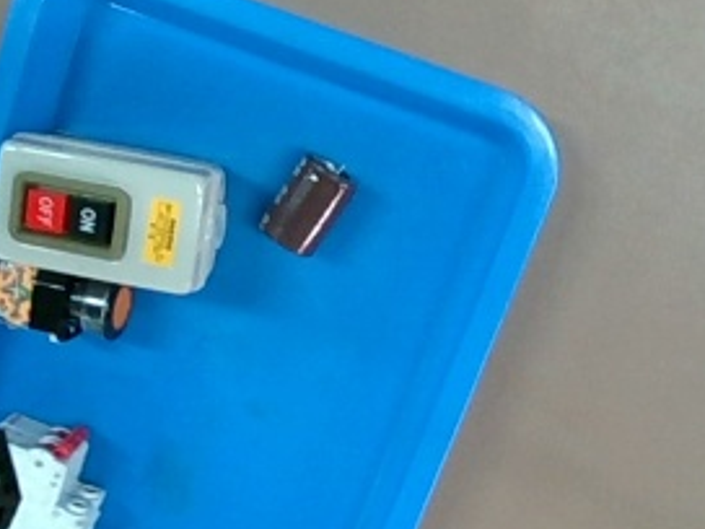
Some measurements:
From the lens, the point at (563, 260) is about four hundred eighty-six millimetres away.
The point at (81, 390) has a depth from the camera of five hundred nineteen millimetres.
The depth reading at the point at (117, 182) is four hundred forty-one millimetres.
